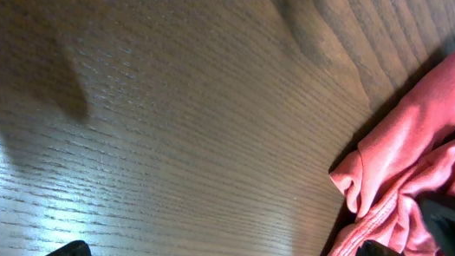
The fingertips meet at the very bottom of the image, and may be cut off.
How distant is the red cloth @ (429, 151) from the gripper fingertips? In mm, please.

190 mm

